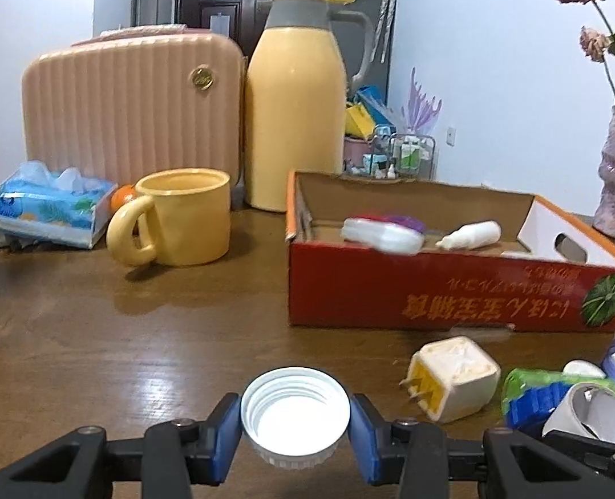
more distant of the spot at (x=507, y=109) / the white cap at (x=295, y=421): The spot at (x=507, y=109).
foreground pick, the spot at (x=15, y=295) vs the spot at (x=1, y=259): The spot at (x=15, y=295).
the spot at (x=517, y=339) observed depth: 318 mm.
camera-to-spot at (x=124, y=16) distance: 2694 mm.
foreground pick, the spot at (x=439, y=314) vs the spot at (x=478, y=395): The spot at (x=478, y=395).
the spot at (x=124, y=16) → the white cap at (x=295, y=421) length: 3447 mm.
